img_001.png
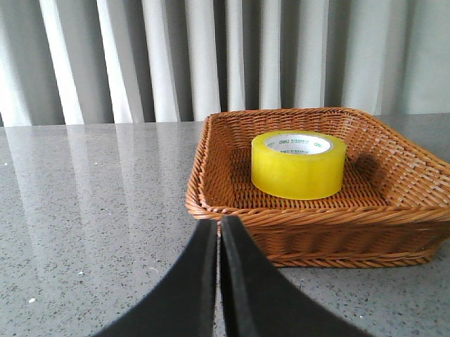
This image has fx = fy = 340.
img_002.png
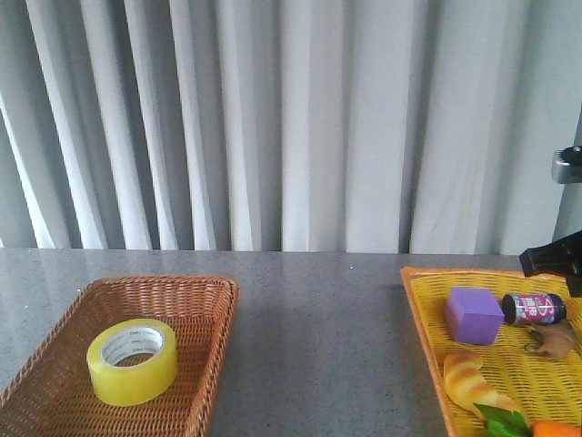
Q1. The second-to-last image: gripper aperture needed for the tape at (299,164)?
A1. Looks like 108mm.

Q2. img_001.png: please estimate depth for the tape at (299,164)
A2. I'd estimate 375mm.

